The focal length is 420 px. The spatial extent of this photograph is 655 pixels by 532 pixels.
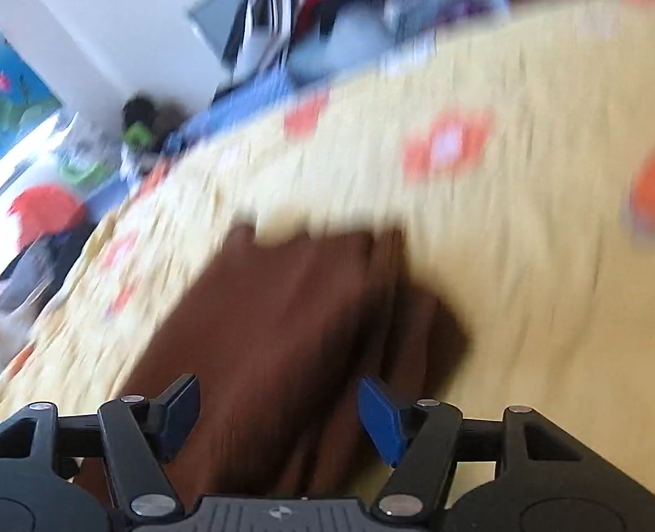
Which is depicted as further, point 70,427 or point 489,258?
point 489,258

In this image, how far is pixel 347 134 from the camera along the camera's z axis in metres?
0.512

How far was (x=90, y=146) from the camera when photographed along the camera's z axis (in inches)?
89.40

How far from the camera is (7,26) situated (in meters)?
1.938

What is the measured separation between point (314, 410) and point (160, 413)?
117 mm

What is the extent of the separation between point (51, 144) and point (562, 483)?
2873mm

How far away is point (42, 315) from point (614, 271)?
2.812ft

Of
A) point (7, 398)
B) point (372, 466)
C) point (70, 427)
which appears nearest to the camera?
point (70, 427)

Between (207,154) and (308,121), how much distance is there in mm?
289

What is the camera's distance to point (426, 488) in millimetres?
61

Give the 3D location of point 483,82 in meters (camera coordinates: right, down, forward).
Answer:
(0.179, -0.205, 0.422)

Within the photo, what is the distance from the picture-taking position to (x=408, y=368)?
0.205 m

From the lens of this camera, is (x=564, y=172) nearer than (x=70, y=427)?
No

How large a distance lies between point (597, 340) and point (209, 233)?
1.487ft

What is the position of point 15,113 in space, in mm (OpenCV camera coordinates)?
(-1913, -999, 1991)

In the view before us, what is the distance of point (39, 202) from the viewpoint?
4.636 feet

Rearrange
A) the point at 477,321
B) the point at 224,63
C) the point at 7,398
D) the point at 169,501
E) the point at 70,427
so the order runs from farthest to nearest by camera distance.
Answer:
the point at 224,63
the point at 7,398
the point at 477,321
the point at 70,427
the point at 169,501

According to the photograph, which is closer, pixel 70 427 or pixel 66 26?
pixel 70 427

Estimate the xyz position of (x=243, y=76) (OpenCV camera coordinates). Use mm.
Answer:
(-408, -976, 1977)

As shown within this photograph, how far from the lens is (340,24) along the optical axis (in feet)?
5.740

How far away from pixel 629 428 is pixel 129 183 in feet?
3.536

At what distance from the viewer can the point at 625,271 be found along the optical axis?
191 millimetres

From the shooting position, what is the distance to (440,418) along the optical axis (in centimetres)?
8.8
